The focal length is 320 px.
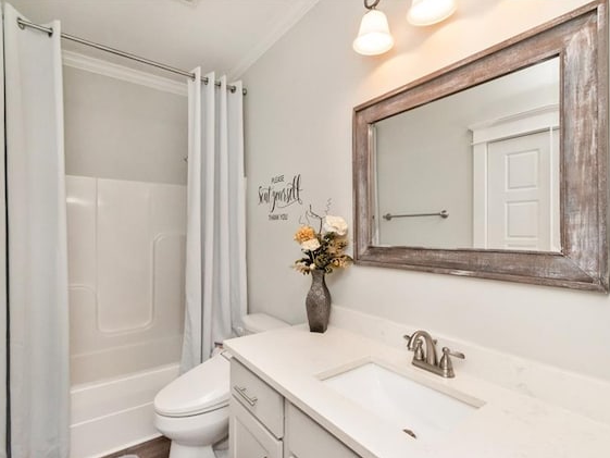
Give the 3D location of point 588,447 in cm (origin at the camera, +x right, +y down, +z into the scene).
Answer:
(57, 44, 64)

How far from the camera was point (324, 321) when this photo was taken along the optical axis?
4.49ft

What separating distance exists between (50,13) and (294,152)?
1.50 meters

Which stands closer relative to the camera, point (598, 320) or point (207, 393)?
point (598, 320)

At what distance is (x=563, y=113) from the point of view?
78 centimetres

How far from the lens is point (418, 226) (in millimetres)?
1142

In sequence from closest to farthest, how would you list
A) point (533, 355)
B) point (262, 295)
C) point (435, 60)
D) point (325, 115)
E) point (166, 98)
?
1. point (533, 355)
2. point (435, 60)
3. point (325, 115)
4. point (262, 295)
5. point (166, 98)

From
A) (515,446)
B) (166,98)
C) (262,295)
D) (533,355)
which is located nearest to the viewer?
(515,446)

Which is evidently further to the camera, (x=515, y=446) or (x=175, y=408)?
(x=175, y=408)

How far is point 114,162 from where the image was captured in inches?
87.4

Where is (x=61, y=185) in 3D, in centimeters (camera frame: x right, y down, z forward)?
(-126, -22, 168)

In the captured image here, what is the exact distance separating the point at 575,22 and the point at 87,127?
2492mm

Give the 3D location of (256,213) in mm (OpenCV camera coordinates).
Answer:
(-321, -100, 2125)

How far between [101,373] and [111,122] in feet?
5.46

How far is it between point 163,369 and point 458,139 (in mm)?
2253

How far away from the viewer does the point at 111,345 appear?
7.03ft

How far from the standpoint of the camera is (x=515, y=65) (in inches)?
34.4

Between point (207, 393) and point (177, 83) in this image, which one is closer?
point (207, 393)

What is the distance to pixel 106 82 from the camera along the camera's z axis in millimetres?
2187

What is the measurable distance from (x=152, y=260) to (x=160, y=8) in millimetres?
1535

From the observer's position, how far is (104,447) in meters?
1.86

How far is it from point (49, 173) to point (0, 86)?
42 centimetres

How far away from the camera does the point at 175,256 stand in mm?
2374
